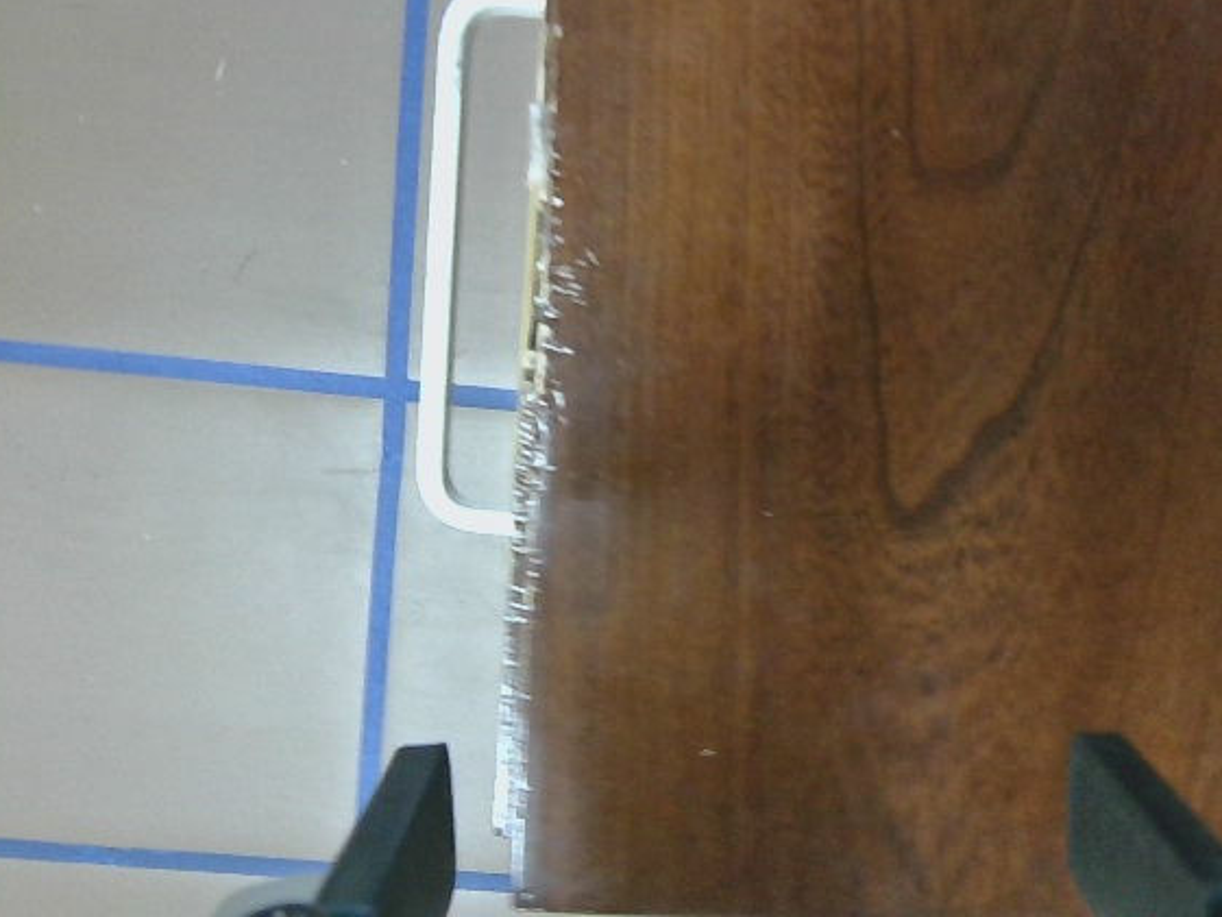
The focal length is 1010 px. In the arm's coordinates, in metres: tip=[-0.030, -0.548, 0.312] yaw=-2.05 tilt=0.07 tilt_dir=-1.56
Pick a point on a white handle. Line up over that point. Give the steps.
White handle: at (486, 1)
Spot straight below the gripper: (699, 583)
Gap right in the image ≈ -0.074 m
Gap up in the image ≈ 0.213 m
Image right, in the arm's axes = (cos(yaw), sin(yaw)) = (cos(-2.05), sin(-2.05)) = (-0.461, -0.887)
Image up, in the arm's axes = (-sin(yaw), cos(yaw)) = (0.887, -0.461)
Move = gap right · image right + gap up · image up = -0.074 · (-0.461, -0.887) + 0.213 · (0.887, -0.461) = (0.223, -0.033) m
Goal = tip + move = (-0.030, -0.548) + (0.223, -0.033) = (0.193, -0.581) m
Distance to move = √(0.223² + (-0.033)²) = 0.225 m
Lined up already (within 0.02 m)? 0.225 ≥ 0.02, so no
